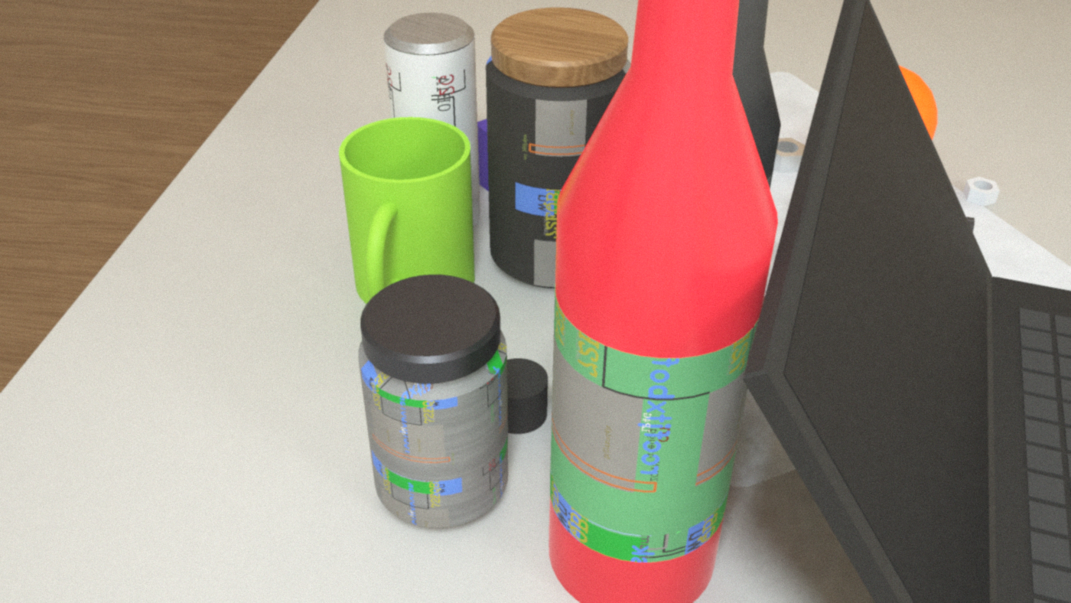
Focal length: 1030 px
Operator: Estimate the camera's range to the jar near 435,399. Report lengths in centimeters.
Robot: 42.5
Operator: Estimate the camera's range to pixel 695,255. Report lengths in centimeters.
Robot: 32.7
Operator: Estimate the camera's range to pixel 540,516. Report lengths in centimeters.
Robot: 48.8
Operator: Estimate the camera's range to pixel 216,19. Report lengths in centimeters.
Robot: 284.9
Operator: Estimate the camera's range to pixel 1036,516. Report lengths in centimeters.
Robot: 47.3
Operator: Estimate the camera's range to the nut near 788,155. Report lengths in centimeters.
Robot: 72.6
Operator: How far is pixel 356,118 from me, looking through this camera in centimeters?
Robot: 79.2
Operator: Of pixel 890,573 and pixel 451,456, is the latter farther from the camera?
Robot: yes
